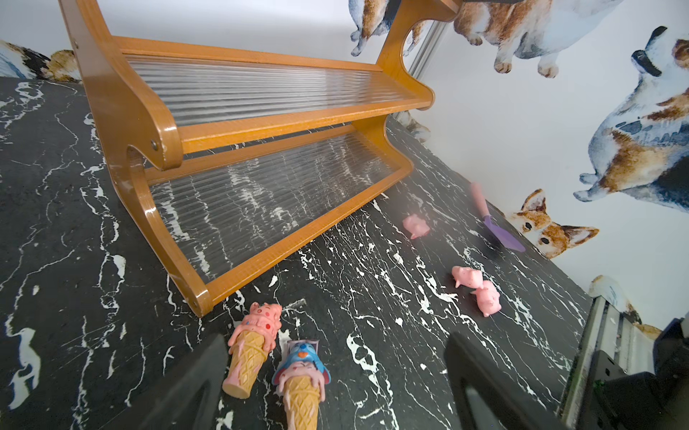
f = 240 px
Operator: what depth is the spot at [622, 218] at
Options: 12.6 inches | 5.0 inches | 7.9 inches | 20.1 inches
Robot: 20.1 inches
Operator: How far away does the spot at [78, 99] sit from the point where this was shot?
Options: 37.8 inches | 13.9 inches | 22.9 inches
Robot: 13.9 inches
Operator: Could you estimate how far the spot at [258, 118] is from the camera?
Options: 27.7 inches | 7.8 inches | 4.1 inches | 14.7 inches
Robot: 7.8 inches
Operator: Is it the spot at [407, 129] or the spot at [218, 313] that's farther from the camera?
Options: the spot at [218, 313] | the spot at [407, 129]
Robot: the spot at [407, 129]
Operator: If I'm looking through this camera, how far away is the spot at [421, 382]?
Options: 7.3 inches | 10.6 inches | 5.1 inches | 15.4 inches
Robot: 10.6 inches
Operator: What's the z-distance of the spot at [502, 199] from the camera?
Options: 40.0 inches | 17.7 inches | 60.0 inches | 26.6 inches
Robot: 26.6 inches
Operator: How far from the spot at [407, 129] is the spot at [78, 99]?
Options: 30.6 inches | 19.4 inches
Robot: 30.6 inches
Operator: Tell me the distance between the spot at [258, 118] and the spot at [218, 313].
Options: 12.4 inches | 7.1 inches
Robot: 7.1 inches
